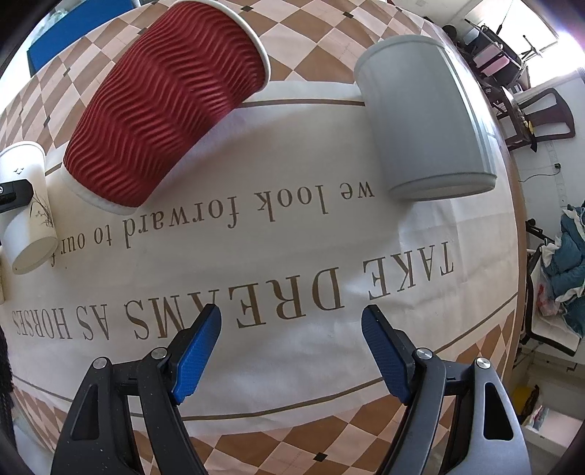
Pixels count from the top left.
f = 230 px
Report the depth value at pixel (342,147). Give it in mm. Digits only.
151

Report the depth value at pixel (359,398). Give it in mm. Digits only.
153

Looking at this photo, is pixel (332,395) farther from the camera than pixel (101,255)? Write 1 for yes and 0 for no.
1

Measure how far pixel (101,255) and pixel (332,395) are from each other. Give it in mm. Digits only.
206

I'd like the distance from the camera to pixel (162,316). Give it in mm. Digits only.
130

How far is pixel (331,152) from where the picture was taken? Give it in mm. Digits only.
149

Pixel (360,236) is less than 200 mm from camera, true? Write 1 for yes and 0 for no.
1

